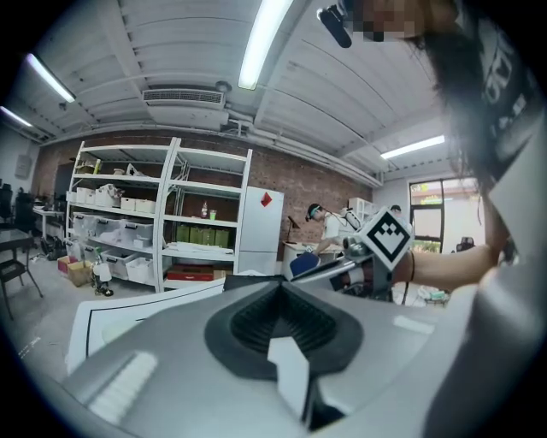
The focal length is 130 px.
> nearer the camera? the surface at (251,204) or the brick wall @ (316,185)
surface at (251,204)
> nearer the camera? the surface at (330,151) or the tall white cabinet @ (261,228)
tall white cabinet @ (261,228)
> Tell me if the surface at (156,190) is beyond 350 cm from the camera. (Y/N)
N
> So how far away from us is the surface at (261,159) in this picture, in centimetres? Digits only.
233.8
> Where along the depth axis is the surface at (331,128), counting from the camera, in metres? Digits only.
1.986
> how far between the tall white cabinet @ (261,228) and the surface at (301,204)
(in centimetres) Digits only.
123.7
